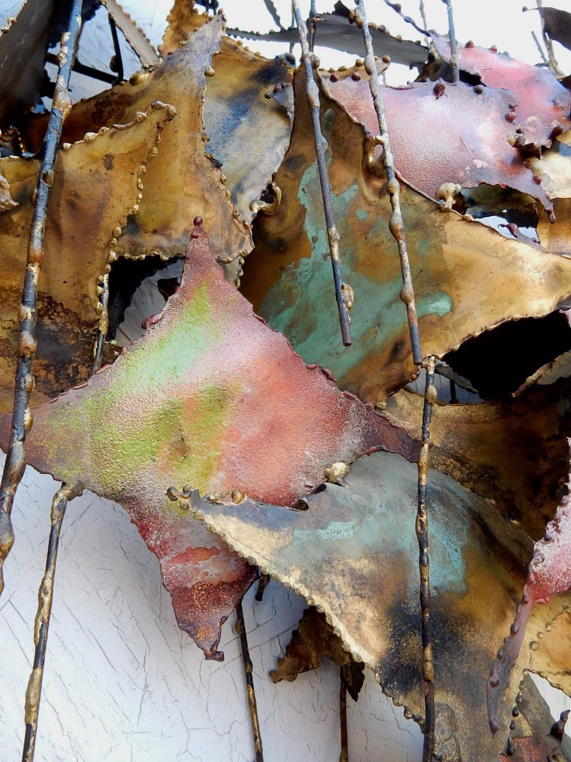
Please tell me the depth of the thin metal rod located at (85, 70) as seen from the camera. roughly 0.414 meters
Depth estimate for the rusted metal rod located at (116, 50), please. roughly 0.422 meters
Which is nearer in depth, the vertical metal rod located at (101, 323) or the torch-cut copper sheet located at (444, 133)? the vertical metal rod
